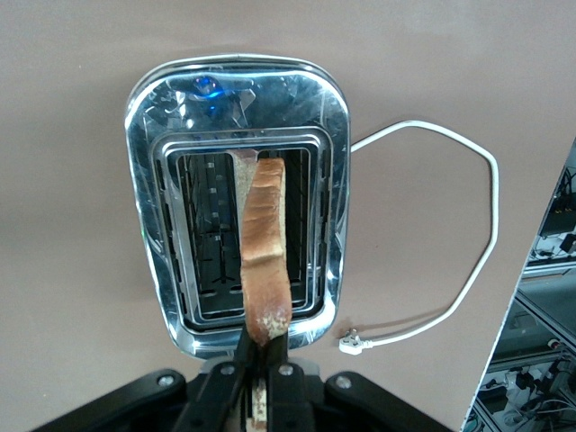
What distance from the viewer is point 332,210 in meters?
0.266

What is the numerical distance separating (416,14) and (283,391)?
1.388 ft

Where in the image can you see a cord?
(473,274)

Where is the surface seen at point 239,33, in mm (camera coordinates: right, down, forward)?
(-52, -191, 360)

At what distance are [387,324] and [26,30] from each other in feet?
1.997

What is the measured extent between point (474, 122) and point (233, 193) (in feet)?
1.174

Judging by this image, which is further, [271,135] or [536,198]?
[536,198]

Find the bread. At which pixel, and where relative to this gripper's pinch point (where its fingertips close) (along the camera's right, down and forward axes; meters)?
(265, 243), offset (0.001, -0.049, -0.017)

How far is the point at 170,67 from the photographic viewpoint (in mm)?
207

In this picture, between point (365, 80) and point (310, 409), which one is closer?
point (310, 409)

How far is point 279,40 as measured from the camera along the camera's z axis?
37.0 centimetres

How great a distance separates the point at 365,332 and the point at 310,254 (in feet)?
1.198

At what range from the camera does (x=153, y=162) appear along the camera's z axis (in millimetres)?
223

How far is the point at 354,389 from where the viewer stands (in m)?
0.105

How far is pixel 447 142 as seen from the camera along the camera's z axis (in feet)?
1.530

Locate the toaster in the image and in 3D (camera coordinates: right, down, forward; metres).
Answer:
(162, 162), at (-0.082, -0.035, 0.224)

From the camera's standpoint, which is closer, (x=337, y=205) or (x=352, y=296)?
(x=337, y=205)

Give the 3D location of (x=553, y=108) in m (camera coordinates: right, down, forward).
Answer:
(0.363, -0.151, 0.477)

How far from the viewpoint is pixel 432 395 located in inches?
28.07

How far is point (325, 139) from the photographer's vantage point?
0.240 metres
